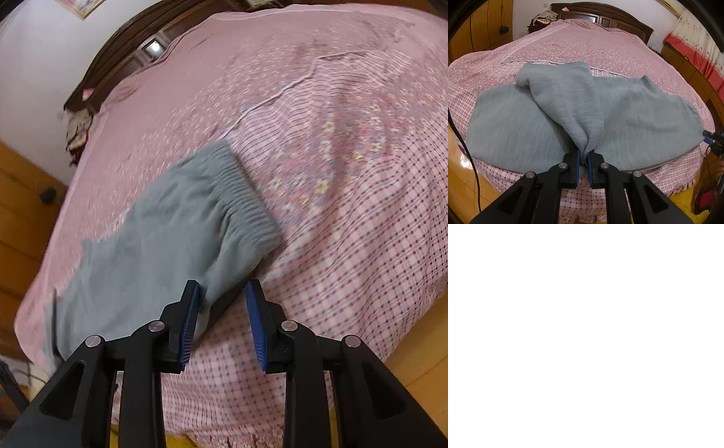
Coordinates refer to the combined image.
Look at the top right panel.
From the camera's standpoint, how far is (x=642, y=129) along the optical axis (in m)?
0.146

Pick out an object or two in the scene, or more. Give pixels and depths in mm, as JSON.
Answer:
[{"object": "bed", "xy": [586, 45], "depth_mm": 391}]

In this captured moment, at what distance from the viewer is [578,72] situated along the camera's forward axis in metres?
0.176

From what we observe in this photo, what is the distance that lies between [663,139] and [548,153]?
0.189 m

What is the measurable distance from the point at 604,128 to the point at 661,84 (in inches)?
13.16

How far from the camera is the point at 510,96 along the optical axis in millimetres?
143

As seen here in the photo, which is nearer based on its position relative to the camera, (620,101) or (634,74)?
(620,101)

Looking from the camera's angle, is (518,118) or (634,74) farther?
(634,74)

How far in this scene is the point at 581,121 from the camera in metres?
0.123

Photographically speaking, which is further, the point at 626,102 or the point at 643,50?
the point at 643,50

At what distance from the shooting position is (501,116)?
0.389 feet

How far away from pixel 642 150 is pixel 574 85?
141mm

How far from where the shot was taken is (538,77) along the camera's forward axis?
151 mm

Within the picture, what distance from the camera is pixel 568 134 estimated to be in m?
0.120

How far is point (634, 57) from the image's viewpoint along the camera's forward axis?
409 mm

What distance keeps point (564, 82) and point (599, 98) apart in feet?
0.190

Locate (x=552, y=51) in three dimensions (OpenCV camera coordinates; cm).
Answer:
(-9.5, -21.6, 28.7)

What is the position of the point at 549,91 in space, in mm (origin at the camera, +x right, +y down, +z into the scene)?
(-45, -37, 140)
